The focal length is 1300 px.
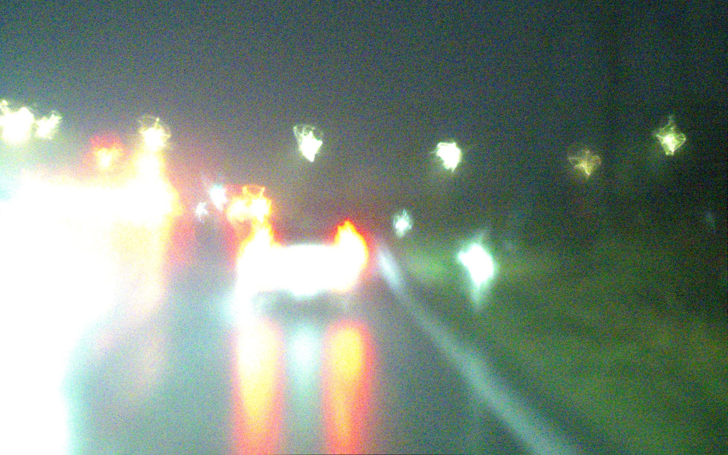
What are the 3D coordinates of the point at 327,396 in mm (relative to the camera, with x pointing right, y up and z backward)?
(-480, -2392, -17982)

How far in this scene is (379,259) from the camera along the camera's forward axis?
18.1 metres

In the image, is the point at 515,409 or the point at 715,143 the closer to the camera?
the point at 515,409

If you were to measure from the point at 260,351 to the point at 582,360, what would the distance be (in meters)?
5.82

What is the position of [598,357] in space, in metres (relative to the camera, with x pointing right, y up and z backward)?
(2.49, -1.41, -13.69)

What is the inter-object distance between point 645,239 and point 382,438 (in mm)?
25532

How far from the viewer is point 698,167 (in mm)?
34731

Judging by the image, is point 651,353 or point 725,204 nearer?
point 651,353

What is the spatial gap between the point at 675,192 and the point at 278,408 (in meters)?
18.6

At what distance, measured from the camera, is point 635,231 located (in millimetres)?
33535

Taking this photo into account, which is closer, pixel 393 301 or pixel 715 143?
pixel 393 301

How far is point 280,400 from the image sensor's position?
17936 mm

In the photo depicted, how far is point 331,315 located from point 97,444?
31.1 ft

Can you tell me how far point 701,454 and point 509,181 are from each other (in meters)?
39.9

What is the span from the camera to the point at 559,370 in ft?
42.7

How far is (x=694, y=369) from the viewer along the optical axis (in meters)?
13.1

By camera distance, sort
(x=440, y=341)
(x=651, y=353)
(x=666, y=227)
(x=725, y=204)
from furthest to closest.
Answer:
(x=666, y=227), (x=725, y=204), (x=440, y=341), (x=651, y=353)

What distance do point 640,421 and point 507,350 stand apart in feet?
17.9

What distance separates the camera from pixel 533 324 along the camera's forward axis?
60.7ft

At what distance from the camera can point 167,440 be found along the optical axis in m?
8.59

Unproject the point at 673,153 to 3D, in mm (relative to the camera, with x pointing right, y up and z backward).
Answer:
(8380, 1841, -34877)

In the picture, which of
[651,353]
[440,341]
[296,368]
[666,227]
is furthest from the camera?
[666,227]

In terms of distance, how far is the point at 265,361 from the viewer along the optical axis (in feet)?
58.9
